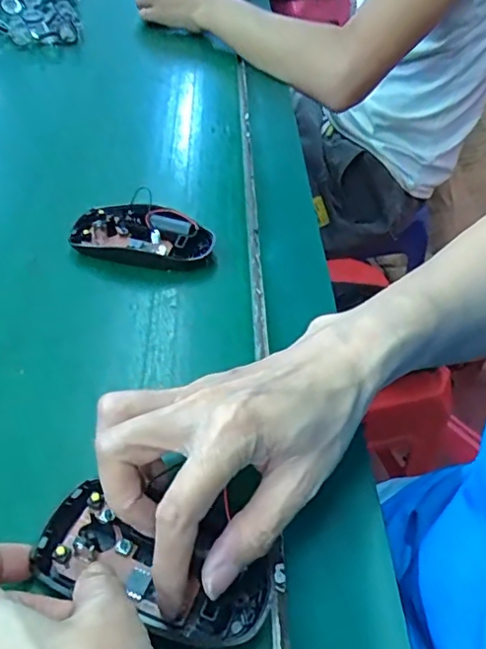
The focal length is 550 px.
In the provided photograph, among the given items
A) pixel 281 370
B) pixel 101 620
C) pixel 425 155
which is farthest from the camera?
pixel 425 155

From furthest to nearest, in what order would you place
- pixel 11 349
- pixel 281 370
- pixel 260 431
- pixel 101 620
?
pixel 11 349
pixel 281 370
pixel 260 431
pixel 101 620

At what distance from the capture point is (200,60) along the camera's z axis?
0.719 m

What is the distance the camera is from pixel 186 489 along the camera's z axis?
0.711 feet

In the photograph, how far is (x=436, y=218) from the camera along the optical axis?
1.325 meters

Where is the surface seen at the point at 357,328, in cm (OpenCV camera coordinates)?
(5.8, 0.2, 28.1)

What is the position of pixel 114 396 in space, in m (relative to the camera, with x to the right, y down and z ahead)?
(-0.057, 0.032, 0.245)

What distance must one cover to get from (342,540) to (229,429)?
86 mm

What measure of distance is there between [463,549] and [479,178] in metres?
1.313

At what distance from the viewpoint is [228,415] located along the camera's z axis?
22.5 centimetres

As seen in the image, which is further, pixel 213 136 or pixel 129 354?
pixel 213 136

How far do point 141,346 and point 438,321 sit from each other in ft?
0.585

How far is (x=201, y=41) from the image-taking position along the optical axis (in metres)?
0.771

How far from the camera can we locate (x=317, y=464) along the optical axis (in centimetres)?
24.1

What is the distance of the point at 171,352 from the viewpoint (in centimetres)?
34.9

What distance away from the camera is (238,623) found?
0.233 meters

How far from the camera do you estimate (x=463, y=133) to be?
0.891m

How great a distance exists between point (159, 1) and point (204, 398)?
0.740m

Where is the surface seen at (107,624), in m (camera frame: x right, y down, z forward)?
(-0.042, 0.094, 0.169)

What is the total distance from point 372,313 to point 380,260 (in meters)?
0.826

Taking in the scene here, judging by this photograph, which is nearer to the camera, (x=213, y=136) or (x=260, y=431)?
(x=260, y=431)

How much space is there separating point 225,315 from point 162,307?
0.142 feet

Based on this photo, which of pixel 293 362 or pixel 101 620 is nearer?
pixel 101 620
